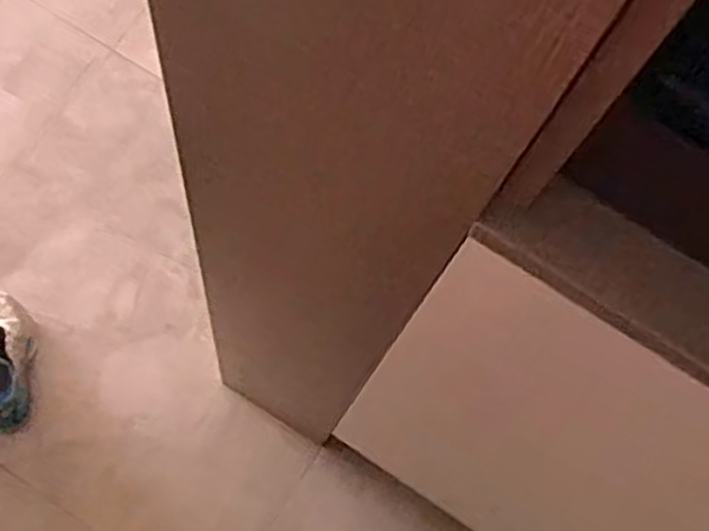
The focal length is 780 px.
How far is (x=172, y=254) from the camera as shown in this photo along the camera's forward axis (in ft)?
4.957

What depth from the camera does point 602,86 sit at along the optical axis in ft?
1.150

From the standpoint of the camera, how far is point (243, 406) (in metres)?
1.373

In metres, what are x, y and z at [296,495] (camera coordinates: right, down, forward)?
(-0.104, 0.410, 1.341)

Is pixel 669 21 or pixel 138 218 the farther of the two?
pixel 138 218

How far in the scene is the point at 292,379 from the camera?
1357 mm

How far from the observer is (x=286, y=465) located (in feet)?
4.414

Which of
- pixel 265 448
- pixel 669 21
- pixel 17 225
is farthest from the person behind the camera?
pixel 17 225

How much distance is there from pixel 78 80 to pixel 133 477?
0.850 meters

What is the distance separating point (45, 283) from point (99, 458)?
1.172 feet

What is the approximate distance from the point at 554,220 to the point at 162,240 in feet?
3.887

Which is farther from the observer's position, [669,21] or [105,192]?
[105,192]

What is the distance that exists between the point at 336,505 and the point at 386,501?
0.297 feet

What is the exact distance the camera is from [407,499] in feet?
4.518

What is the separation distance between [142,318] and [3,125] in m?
0.527

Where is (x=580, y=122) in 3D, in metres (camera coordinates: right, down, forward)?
(0.097, -0.060, 0.370)

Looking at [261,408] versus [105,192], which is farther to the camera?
[105,192]

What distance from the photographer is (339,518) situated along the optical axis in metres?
1.350

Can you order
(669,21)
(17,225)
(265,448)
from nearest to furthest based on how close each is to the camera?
(669,21), (265,448), (17,225)

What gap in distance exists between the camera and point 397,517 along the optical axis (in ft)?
4.480

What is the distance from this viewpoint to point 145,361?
140.3 centimetres

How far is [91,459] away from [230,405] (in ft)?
0.924

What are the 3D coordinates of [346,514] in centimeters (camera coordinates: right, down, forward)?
(-1.6, 44.6, 135.3)
